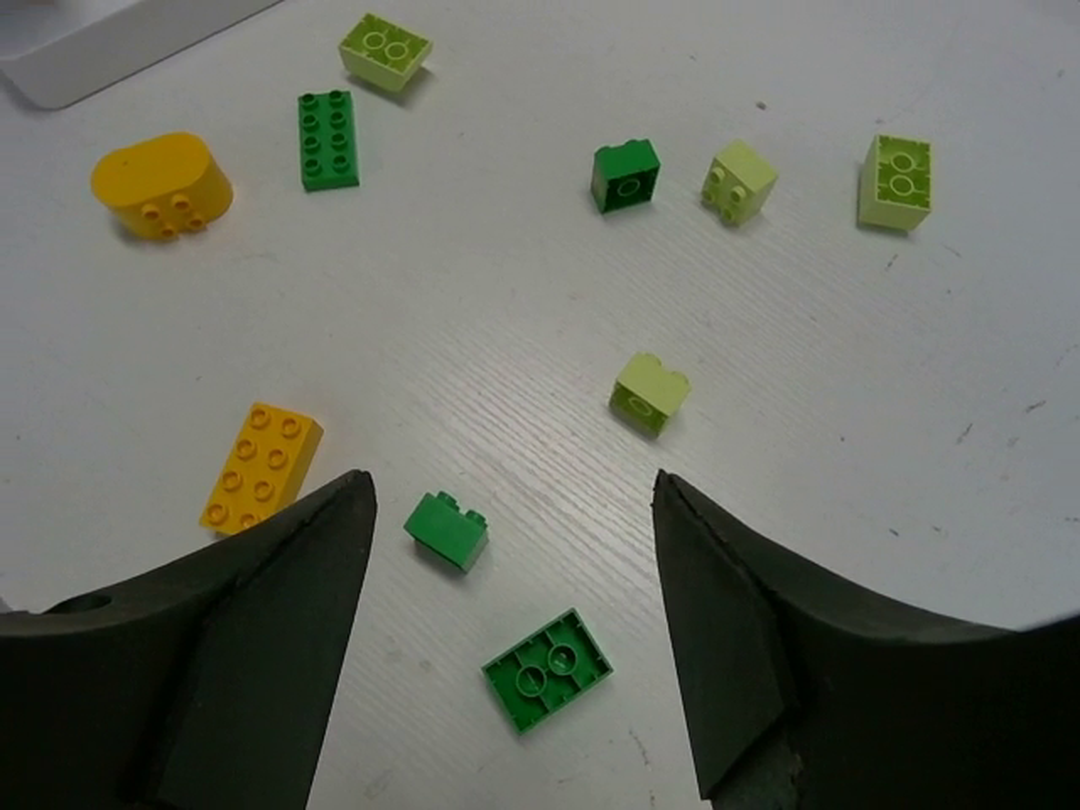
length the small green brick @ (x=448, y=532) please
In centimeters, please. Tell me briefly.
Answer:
The real-world length of the small green brick @ (x=448, y=532) comes to approximately 3 centimeters.
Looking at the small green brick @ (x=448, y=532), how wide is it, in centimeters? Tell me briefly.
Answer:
Measured across, the small green brick @ (x=448, y=532) comes to 2 centimeters.
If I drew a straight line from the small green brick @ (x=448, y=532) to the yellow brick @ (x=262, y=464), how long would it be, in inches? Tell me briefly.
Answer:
The distance from the small green brick @ (x=448, y=532) to the yellow brick @ (x=262, y=464) is 4 inches.
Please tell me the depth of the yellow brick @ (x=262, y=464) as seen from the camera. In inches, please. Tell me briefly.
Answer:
Measured from the camera, the yellow brick @ (x=262, y=464) is 12 inches away.
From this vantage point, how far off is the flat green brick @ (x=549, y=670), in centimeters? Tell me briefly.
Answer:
The distance from the camera to the flat green brick @ (x=549, y=670) is 29 centimeters.
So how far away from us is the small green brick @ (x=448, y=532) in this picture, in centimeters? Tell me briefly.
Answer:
The small green brick @ (x=448, y=532) sits 29 centimeters from the camera.
